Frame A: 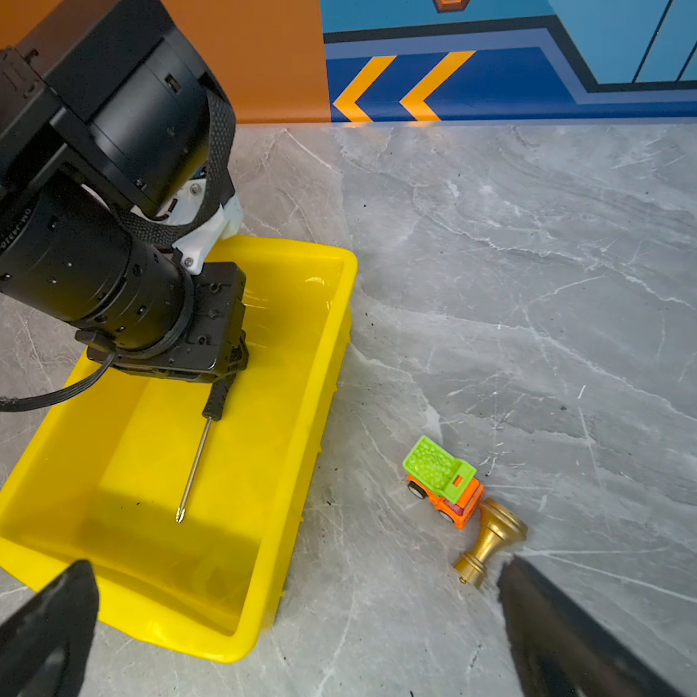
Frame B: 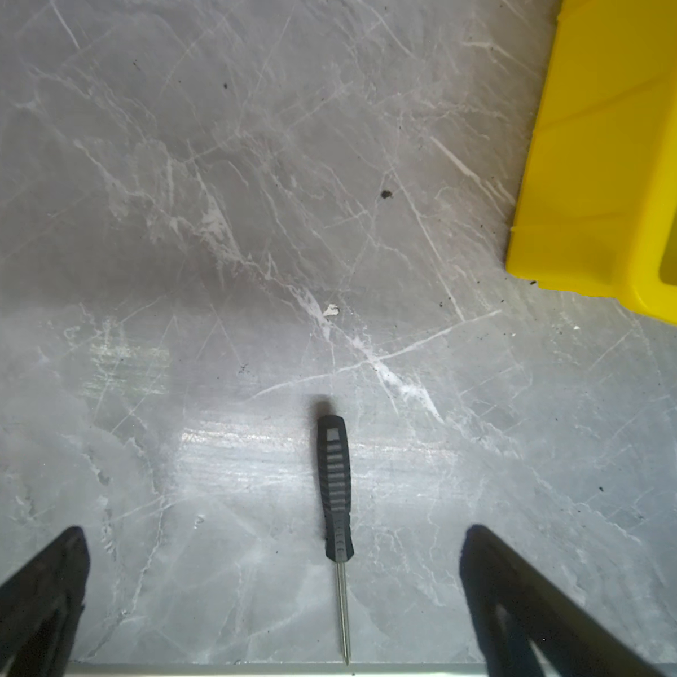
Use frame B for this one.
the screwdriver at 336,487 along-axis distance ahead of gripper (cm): 7.4
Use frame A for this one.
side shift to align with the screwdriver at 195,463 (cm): left by 8.0
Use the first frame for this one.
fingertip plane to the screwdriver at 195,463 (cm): 17.6
